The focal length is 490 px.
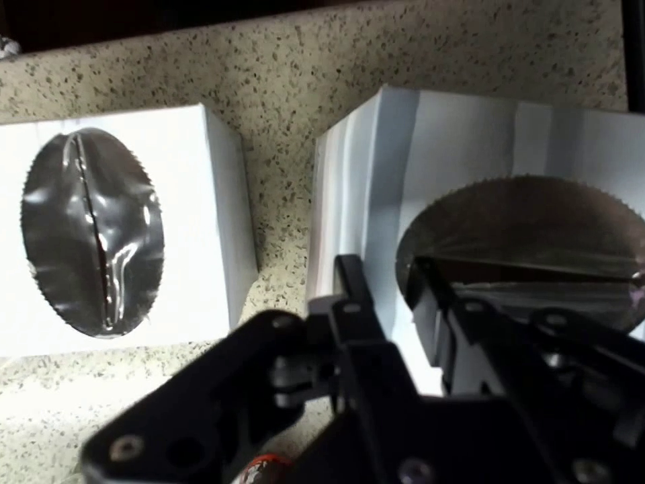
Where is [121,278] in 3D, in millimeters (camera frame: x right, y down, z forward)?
(-93, 17, 224)

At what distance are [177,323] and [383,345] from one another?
149 mm

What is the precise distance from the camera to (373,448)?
0.075m

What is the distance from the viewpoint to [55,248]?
0.220 meters

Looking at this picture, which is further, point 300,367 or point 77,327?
point 77,327

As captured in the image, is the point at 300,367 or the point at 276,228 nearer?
the point at 300,367

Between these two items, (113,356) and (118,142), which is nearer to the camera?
(118,142)

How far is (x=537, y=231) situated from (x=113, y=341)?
7.36 inches

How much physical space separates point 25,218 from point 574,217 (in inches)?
8.79

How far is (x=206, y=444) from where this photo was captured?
0.275 ft

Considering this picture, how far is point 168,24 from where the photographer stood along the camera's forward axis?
3.712 feet

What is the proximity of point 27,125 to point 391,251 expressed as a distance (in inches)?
6.68

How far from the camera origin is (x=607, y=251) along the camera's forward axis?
6.60 inches

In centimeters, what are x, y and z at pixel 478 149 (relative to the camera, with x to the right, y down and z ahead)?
(5.1, -3.0, 16.5)

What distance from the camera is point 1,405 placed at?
361 mm

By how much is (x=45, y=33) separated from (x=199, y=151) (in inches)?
45.27

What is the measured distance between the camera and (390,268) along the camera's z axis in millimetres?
171

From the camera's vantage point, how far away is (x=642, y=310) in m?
0.169

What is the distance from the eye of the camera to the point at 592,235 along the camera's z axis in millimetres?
167

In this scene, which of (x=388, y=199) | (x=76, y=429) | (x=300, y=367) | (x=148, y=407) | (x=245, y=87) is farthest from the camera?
(x=76, y=429)

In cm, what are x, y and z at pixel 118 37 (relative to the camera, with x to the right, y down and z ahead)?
(-47.5, -47.7, 112.8)

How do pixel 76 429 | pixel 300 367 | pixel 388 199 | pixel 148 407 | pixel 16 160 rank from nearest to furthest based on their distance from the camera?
pixel 148 407, pixel 300 367, pixel 388 199, pixel 16 160, pixel 76 429

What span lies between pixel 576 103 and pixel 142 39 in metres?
0.302
